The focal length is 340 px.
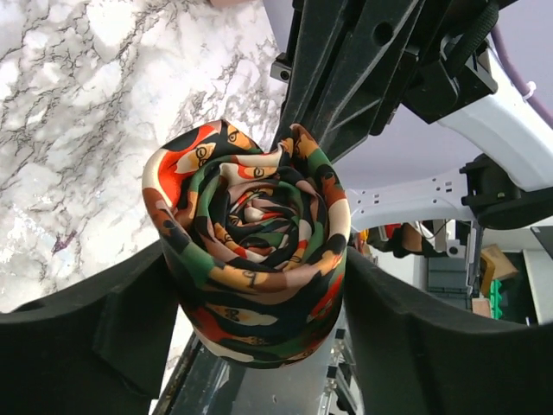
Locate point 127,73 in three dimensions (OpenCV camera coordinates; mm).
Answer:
(-165, -151, 365)

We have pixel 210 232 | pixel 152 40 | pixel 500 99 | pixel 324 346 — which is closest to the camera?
pixel 210 232

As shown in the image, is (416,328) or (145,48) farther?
(145,48)

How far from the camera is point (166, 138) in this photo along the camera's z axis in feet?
1.355

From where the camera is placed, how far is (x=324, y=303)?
9.6 cm

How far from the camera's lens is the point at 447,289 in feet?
8.029

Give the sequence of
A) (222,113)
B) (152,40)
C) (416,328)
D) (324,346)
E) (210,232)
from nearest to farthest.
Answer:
1. (416,328)
2. (210,232)
3. (152,40)
4. (222,113)
5. (324,346)

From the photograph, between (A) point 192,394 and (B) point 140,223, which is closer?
(B) point 140,223

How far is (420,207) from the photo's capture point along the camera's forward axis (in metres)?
0.475

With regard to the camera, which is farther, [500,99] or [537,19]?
[537,19]

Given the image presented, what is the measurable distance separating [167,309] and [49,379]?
55mm

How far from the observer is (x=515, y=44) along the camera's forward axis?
0.568m

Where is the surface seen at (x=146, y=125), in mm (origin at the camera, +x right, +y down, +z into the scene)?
(-152, -98, 386)

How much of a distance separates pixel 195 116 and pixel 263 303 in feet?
1.390

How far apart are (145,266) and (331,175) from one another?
6.8cm

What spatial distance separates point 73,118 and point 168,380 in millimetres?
306

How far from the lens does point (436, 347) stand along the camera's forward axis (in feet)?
0.218

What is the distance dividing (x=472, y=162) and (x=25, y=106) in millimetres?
492

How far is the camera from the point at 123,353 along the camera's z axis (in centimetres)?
9.7

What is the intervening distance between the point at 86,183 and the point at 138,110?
0.107 meters

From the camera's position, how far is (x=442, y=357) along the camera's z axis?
0.213 feet

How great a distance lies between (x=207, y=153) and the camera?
0.376ft

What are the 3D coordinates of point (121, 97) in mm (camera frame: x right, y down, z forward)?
(-168, -122, 357)
